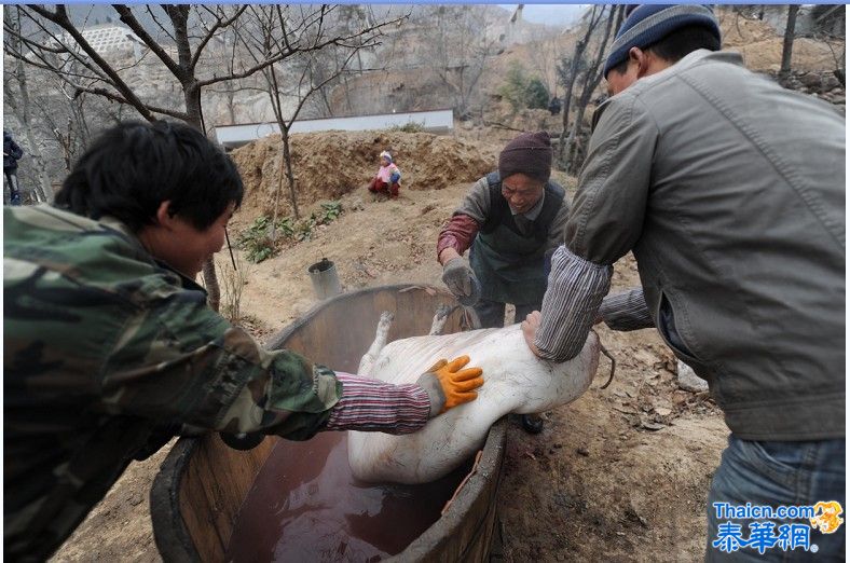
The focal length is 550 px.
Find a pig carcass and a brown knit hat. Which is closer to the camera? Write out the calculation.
Pig carcass: pixel (469, 419), depth ≈ 140.1 cm
Brown knit hat: pixel (528, 156), depth ≈ 191.2 cm
Depths: 140.1 < 191.2
Answer: pig carcass
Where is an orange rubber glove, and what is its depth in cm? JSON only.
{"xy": [450, 384], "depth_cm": 140.4}
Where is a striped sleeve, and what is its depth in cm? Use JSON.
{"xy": [570, 304], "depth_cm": 122.0}
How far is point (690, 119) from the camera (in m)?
0.974
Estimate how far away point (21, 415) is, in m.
0.816
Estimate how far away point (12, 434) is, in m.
0.818
